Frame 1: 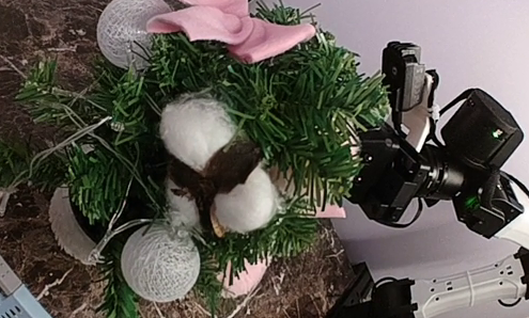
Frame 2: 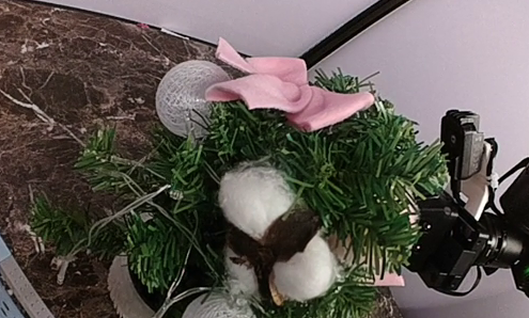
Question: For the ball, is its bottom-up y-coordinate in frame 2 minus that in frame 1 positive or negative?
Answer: Negative

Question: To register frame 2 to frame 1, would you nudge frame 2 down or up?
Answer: Up

